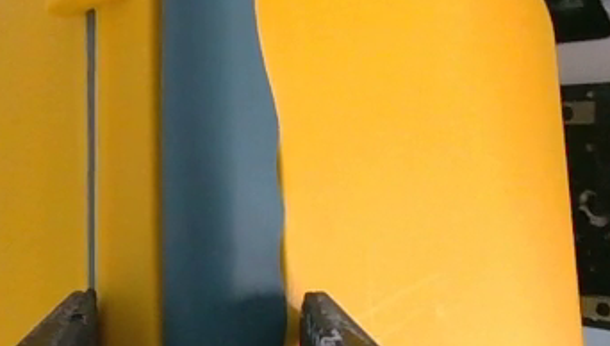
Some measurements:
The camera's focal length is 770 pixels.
Now determine: pixel (116, 148) or pixel (584, 168), which is farther from the camera? Answer: Pixel (584, 168).
Now determine: pixel (289, 104) or pixel (8, 65), which is farther from the camera? Answer: Pixel (8, 65).
Now determine: pixel (65, 61) or pixel (566, 207), which is farther from the camera? Answer: Pixel (566, 207).
What's the camera's distance to pixel (248, 8)? Use meters. Answer: 0.15 m.
So how far is pixel (566, 207) from pixel (289, 104)? Use meters. Answer: 0.12 m.
